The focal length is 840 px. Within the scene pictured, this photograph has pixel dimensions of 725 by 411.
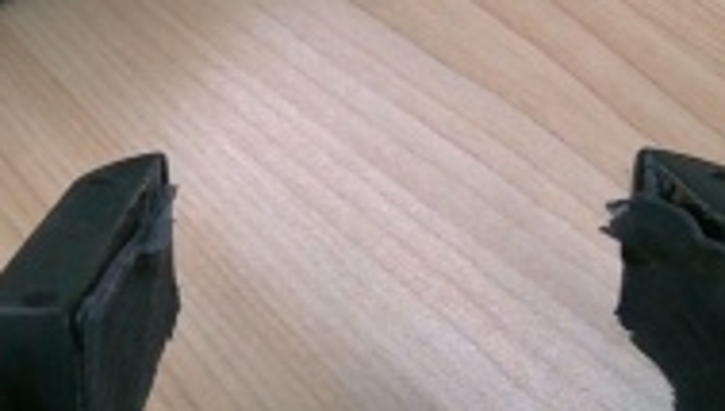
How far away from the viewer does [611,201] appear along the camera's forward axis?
0.156 metres

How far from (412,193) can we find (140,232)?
7.6 cm

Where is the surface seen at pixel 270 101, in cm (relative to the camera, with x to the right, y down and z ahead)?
(-1.8, -2.0, 15.9)

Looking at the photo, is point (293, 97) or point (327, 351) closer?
point (327, 351)

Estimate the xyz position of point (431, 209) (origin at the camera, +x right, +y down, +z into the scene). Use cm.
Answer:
(1.2, 0.0, 15.1)

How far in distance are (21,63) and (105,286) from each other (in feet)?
0.334

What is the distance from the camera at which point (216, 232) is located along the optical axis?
14.4 centimetres

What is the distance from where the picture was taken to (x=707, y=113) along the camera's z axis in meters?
0.170

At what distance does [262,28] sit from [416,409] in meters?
0.081

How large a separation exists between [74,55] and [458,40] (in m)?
0.077

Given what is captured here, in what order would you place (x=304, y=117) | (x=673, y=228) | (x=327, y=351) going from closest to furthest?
(x=673, y=228) < (x=327, y=351) < (x=304, y=117)

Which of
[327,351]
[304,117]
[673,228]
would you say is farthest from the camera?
[304,117]

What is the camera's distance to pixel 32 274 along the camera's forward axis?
0.070 metres

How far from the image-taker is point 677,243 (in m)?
0.086

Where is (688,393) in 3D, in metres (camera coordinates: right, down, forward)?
(0.033, 0.019, 0.086)

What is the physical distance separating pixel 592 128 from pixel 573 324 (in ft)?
0.138

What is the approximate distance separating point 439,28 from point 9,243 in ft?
0.307

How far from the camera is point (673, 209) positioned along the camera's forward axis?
86 mm

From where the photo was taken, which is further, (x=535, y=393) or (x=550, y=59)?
(x=550, y=59)

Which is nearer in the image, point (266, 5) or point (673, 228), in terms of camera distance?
point (673, 228)

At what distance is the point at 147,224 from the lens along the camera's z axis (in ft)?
0.280

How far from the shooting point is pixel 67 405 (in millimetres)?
66

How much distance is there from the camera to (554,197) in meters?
0.155
